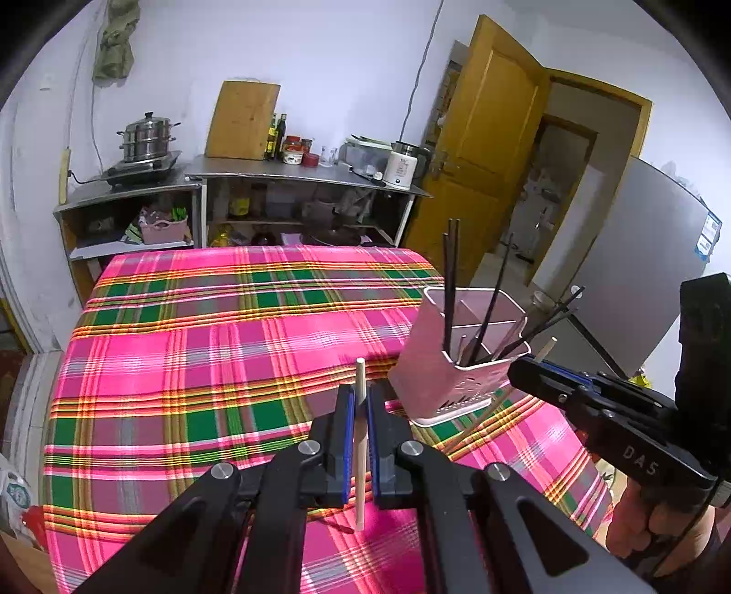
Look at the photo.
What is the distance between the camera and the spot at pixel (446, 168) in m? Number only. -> 1.38
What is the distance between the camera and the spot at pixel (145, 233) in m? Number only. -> 0.89
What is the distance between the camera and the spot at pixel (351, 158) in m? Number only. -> 1.39
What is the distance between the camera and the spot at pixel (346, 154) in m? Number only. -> 1.41
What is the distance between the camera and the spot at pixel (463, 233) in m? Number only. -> 1.80
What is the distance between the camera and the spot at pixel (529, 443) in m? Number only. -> 0.33
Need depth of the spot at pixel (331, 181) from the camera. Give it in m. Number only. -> 1.11
